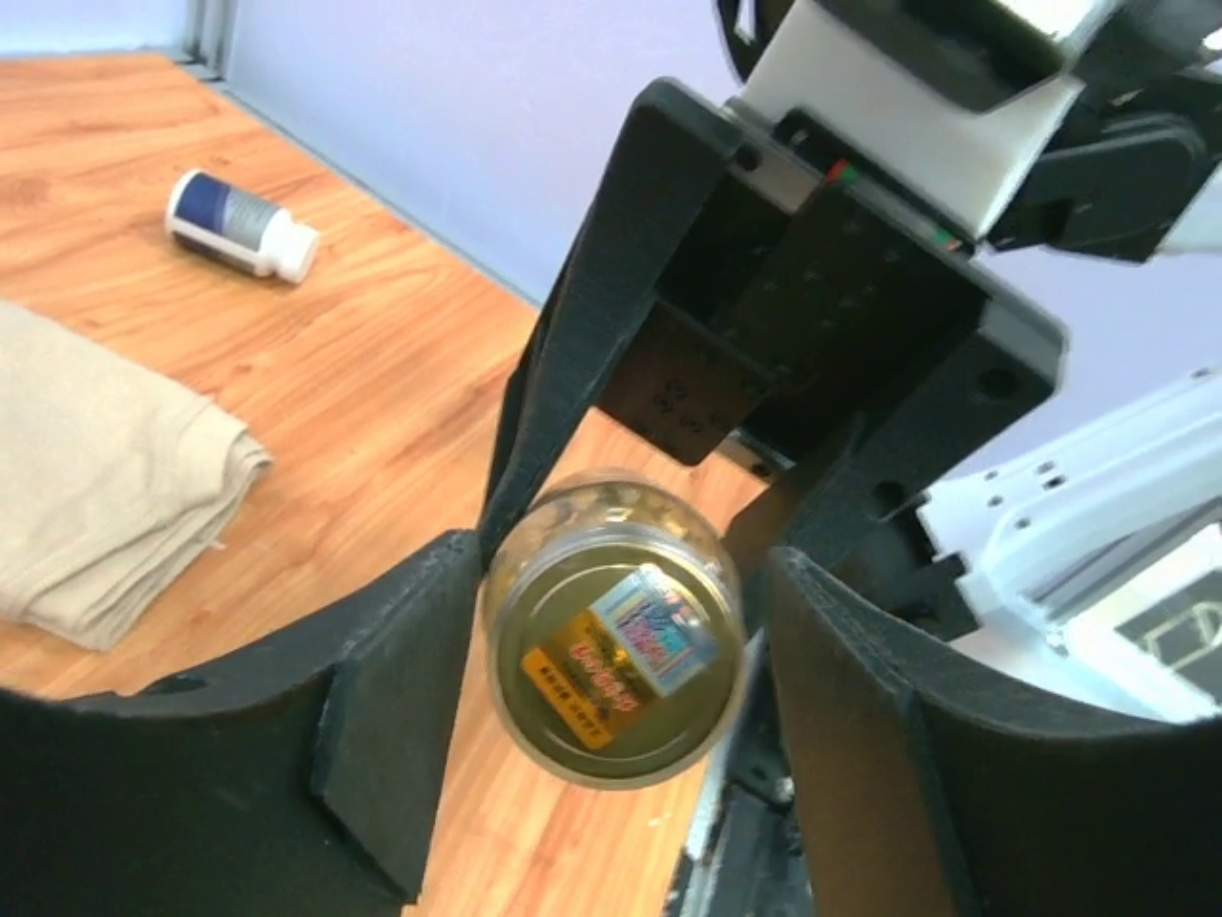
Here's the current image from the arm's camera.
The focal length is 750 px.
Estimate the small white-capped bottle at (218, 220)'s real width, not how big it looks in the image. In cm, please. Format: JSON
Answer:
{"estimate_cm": 5.0}
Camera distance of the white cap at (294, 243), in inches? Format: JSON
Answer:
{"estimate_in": 20.4}
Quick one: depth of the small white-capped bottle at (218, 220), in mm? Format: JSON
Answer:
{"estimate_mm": 494}
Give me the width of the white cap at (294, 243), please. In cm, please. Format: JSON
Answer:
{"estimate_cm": 3.4}
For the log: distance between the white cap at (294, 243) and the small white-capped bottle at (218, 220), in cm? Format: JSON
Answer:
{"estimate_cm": 4.8}
